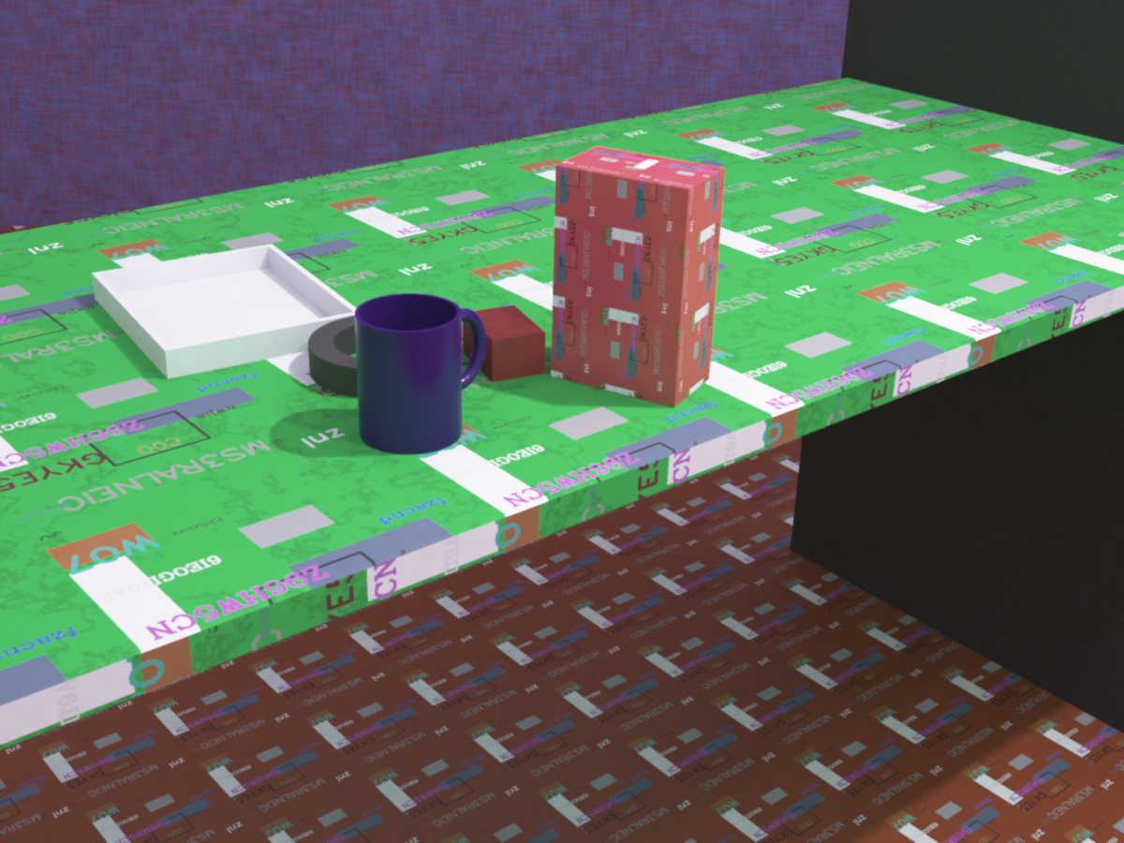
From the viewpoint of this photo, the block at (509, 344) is 111.3 cm away.
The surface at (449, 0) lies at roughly 367.8 cm from the camera.
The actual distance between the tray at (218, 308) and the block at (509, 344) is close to 28.1 cm.
